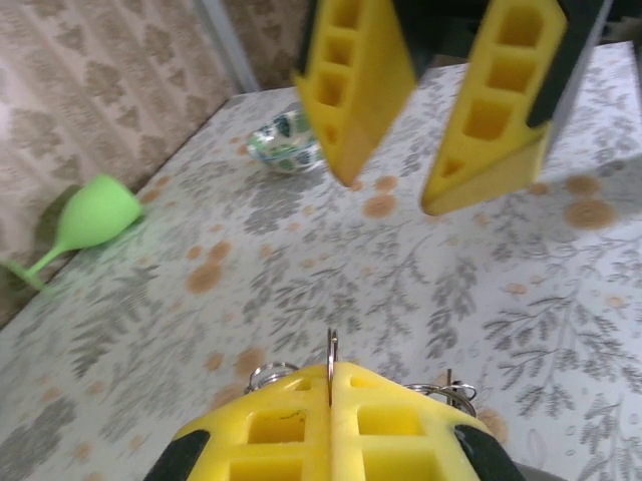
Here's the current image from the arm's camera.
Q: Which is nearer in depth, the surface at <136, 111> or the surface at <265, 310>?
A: The surface at <265, 310>.
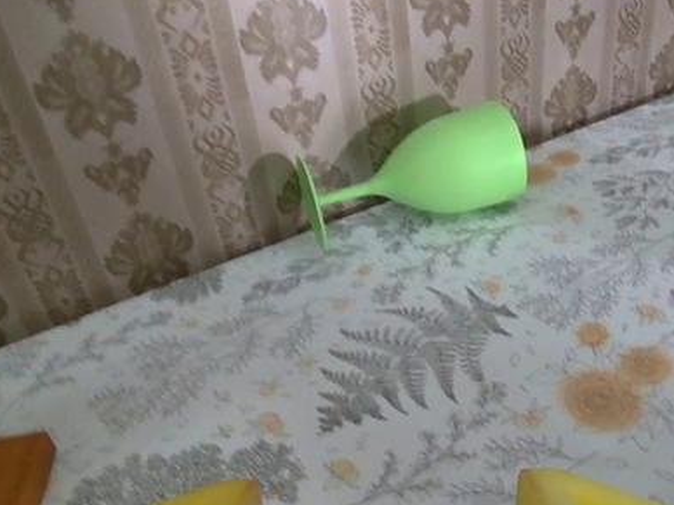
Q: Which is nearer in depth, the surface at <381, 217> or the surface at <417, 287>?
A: The surface at <417, 287>.
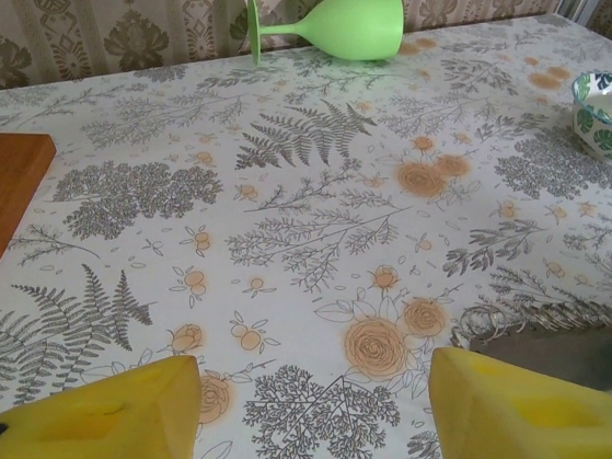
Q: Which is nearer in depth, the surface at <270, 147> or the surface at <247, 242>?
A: The surface at <247, 242>.
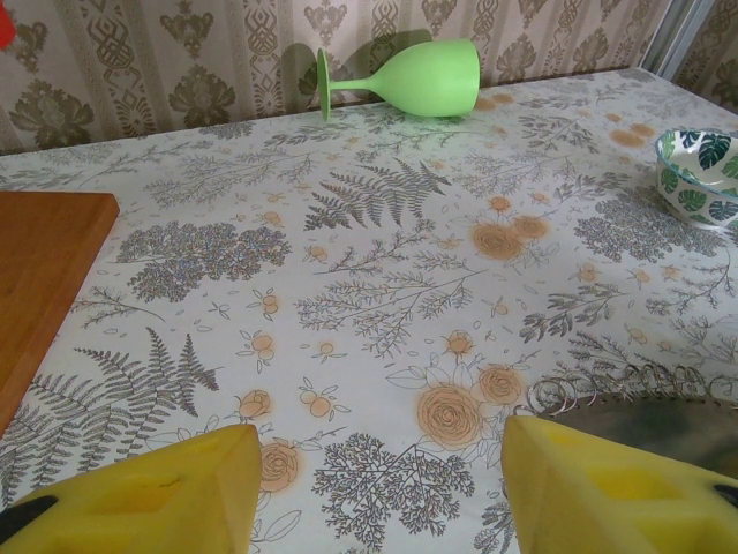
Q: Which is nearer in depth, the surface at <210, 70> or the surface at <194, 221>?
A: The surface at <194, 221>.
